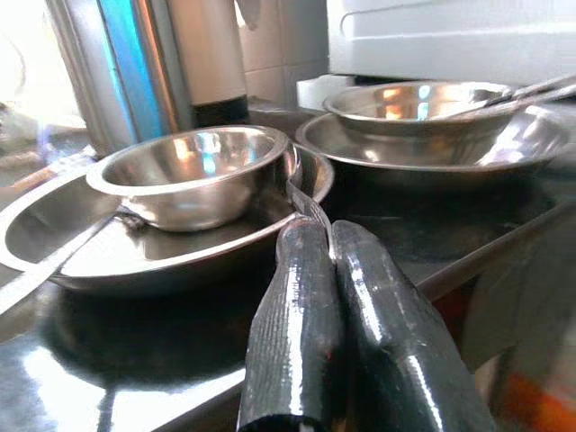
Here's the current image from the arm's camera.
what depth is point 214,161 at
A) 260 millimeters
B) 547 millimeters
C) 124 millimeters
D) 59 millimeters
A
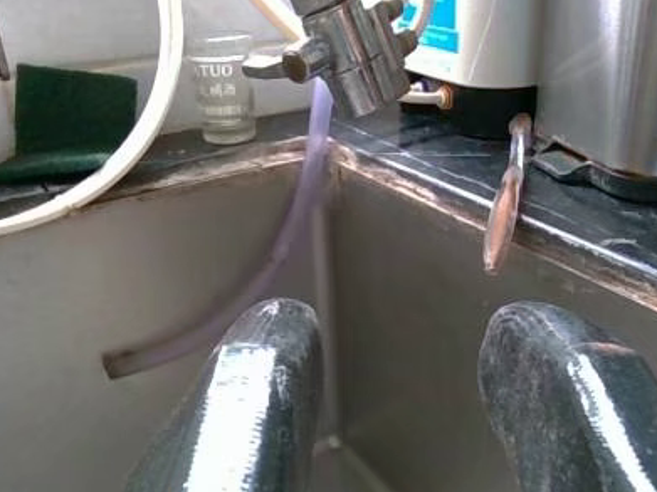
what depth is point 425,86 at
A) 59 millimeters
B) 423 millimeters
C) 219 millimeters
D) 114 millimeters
B
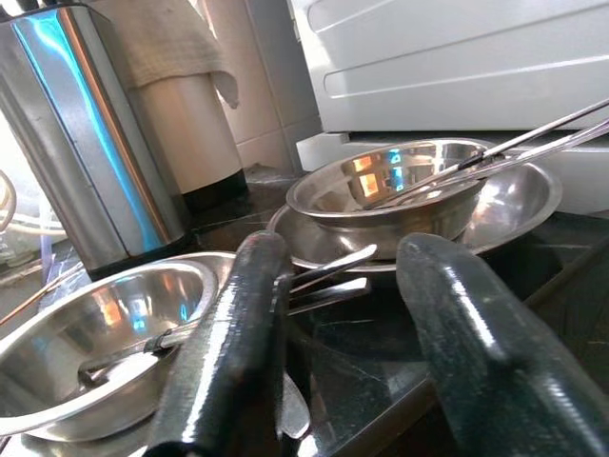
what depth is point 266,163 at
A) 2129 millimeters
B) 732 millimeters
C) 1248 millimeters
B
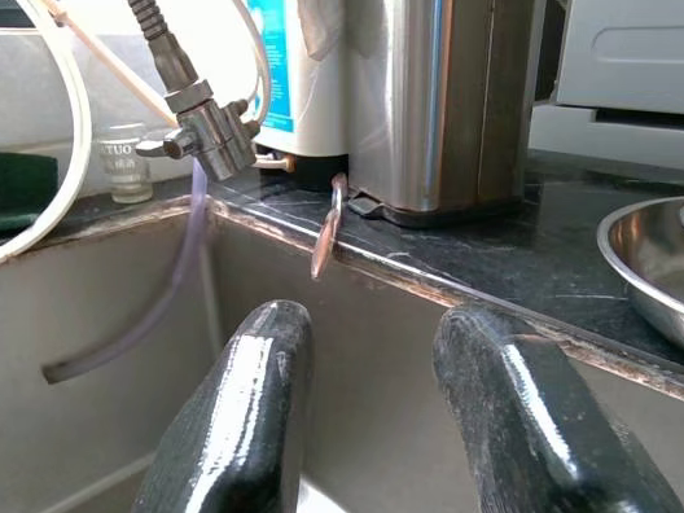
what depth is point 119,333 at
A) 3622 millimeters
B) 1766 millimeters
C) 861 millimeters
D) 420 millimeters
D
